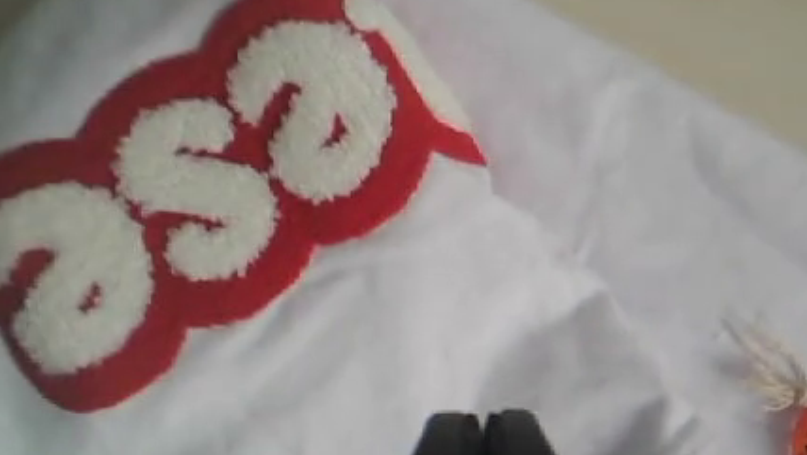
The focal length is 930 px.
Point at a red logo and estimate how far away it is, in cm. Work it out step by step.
Location: (263, 146)
Edges: (131, 77), (276, 295)
Size in the image = sqrt((276 - 131)^2 + (295 - 77)^2) = 262 px
Actual size: about 7.5 cm
Distance from the camera = focal length * actual size / size in the image = 930 * 7.5 / 262 = 26.6 cm
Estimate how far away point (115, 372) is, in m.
0.25
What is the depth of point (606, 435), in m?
0.25
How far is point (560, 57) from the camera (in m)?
0.27
